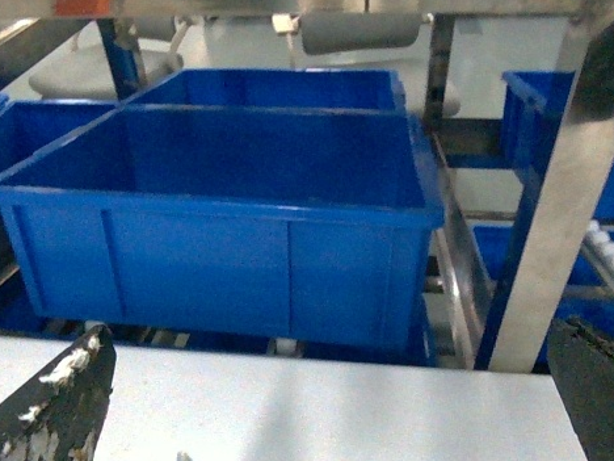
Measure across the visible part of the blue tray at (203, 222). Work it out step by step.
Actual size ~ 43.2 cm
Edges: (3, 215), (432, 231)
Size in the image = sqrt((432 - 3)**2 + (231 - 215)**2) = 429 px
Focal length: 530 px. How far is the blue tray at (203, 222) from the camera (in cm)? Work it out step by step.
Depth = focal length * actual size / size in the image = 530 * 43.2 / 429 = 53.4 cm
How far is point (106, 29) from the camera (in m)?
1.054
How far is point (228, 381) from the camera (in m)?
0.484
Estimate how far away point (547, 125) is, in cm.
34.1
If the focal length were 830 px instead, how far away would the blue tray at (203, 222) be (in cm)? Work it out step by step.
Depth = focal length * actual size / size in the image = 830 * 43.2 / 429 = 83.6 cm
